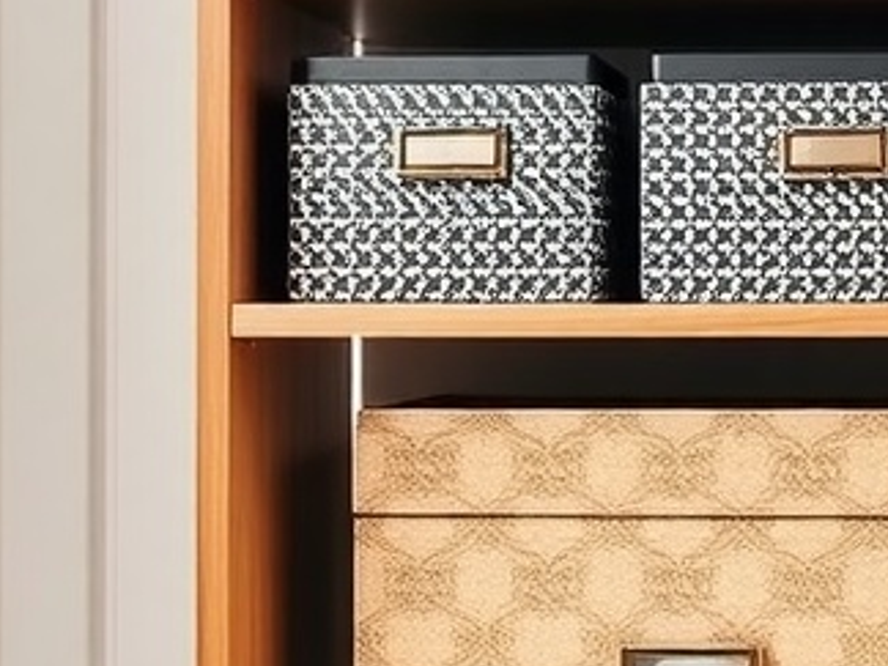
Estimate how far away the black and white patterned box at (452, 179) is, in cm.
171.7
